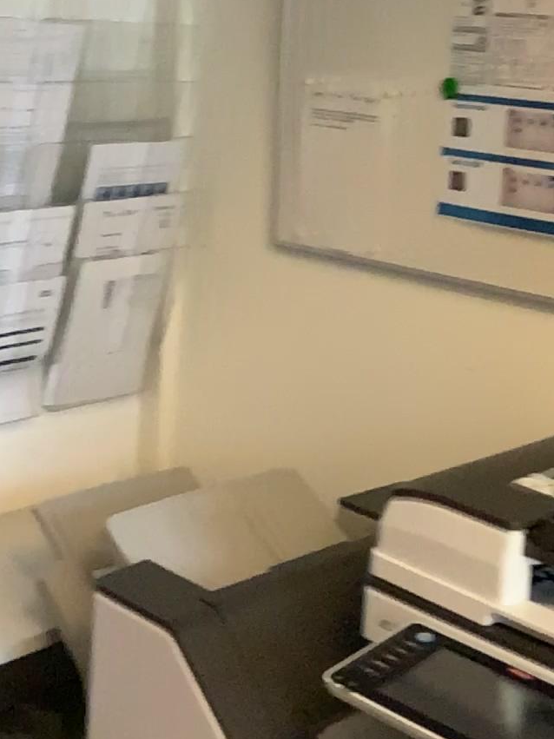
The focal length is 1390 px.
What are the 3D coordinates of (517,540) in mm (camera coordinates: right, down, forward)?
(283, 199, 1652)

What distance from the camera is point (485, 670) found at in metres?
1.56

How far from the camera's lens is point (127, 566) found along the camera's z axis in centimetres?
190

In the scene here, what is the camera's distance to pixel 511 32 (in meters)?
2.01

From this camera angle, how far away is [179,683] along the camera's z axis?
1.74 meters

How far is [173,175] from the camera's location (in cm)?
258

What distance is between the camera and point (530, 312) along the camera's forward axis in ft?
6.86

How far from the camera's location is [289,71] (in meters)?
2.34

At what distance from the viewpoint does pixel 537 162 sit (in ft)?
6.63

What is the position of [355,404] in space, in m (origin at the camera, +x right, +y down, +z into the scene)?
(0.13, 0.06, 2.38)

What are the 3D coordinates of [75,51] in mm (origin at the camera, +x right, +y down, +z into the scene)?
(-360, -561, 2438)

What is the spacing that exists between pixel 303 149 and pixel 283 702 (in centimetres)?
96

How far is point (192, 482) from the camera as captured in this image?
260 cm
